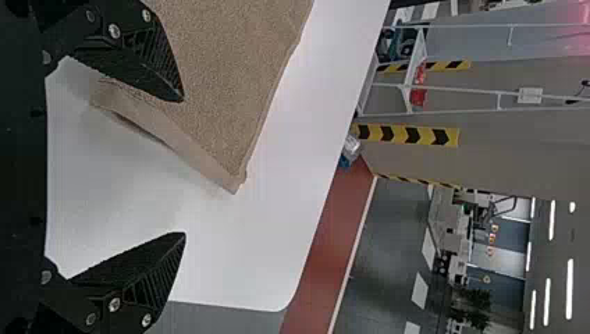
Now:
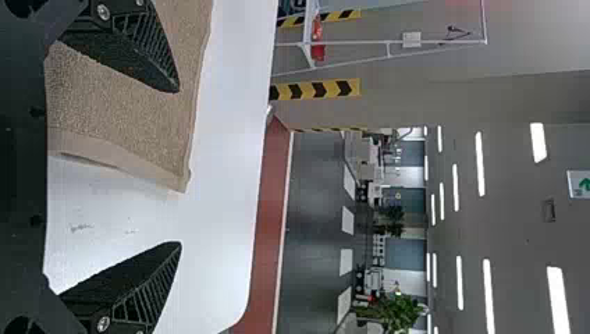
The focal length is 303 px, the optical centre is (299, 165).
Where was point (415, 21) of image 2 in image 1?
[537, 76]
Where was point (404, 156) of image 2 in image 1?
[500, 236]
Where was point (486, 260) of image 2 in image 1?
out of view
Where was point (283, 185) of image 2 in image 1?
[355, 229]
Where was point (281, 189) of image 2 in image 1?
[353, 233]
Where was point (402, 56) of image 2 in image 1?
[517, 110]
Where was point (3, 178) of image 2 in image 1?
on the gripper
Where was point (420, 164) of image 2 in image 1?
[521, 251]
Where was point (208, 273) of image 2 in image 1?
[258, 235]
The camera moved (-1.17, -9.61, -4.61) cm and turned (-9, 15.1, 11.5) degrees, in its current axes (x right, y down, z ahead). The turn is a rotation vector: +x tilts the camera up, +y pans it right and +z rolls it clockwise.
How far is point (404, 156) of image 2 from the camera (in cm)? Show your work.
Match in image 1: (500, 236)
Lens distortion: small
Corrected for the turn = (500, 236) rotated by (9, -15.1, -11.5) degrees = (403, 153)
Disparity in y = 153 - 156 = -3 px, too small to triangulate
Depth ≈ 1192.0 cm
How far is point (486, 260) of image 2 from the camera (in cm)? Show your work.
Match in image 1: out of view, so can't triangulate
Depth ≈ 546.8 cm
